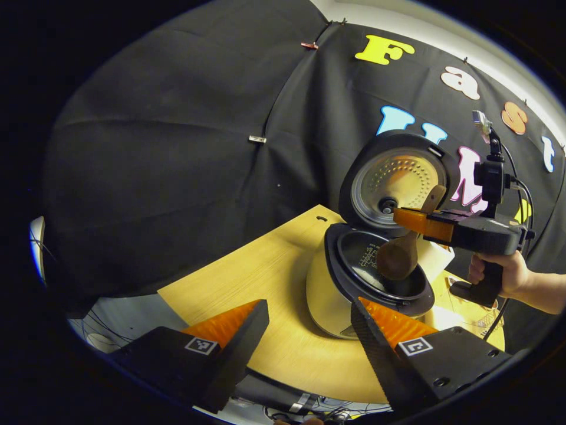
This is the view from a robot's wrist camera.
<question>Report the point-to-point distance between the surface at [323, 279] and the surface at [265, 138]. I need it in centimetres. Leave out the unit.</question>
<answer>80.4</answer>
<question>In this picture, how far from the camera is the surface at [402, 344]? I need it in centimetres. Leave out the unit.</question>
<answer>5.5</answer>
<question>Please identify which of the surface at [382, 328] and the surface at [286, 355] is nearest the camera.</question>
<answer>surface at [382, 328]</answer>
